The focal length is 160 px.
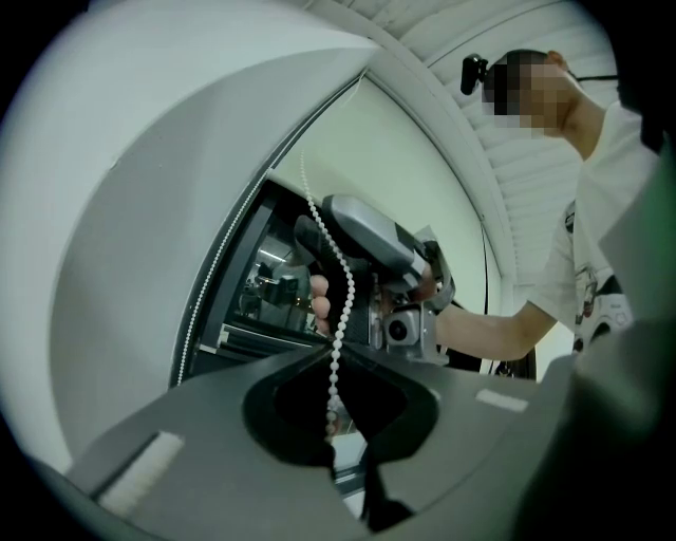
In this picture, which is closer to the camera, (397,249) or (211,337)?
(397,249)

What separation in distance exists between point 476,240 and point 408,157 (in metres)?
0.912

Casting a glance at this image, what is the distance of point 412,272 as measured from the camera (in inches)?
4.98

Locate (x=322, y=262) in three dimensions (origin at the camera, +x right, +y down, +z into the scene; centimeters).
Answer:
(-1.1, -0.5, 13.2)

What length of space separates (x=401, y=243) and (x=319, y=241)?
0.065 metres

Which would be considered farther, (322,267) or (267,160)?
(267,160)

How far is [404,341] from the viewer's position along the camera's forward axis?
120mm

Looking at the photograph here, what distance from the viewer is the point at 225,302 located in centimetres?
25.6

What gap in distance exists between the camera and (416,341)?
11.4 centimetres

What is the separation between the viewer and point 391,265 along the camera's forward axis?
0.395 feet

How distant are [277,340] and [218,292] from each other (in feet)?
0.508

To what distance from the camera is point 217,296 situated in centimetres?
24.6

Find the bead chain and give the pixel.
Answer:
(351,287)

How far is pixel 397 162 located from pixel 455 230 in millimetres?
502

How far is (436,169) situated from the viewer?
769 mm

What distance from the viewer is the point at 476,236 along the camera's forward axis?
1.020 metres

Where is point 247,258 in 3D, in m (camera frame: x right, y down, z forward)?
(-0.169, -0.020, 0.282)

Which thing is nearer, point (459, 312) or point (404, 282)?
point (404, 282)
